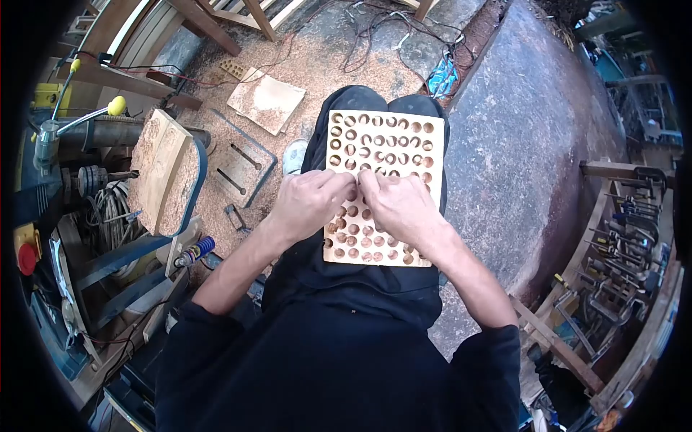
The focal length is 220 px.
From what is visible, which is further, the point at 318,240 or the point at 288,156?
the point at 288,156

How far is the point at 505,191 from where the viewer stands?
2.528 feet

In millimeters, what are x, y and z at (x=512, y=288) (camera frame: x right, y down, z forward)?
(776, 385, 840)

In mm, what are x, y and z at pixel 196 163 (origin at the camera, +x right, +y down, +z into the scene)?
(-313, -95, 351)

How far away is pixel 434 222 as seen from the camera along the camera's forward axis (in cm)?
26.4

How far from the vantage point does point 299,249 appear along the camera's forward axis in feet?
1.15

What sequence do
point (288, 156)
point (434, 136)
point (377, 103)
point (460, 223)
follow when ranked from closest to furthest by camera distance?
point (434, 136), point (377, 103), point (288, 156), point (460, 223)

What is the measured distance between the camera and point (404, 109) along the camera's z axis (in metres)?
0.33

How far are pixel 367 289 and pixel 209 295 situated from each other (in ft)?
0.84

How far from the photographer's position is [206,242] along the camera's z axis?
77.2cm

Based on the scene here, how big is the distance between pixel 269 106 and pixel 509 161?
38.39 inches

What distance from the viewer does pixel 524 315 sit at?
0.67m

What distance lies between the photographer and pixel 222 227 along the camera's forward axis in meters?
0.80

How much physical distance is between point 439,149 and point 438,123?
0.04 metres

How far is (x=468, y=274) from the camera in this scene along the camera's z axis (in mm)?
264

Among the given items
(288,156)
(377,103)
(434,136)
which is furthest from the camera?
(288,156)

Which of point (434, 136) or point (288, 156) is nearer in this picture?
point (434, 136)

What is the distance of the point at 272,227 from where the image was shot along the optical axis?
0.28 meters

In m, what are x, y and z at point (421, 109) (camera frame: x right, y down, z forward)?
(0.108, -0.163, 0.319)

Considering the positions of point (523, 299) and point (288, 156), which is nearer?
point (288, 156)

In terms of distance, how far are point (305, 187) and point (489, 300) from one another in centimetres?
30.3

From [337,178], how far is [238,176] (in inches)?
24.32

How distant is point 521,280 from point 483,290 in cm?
88.5
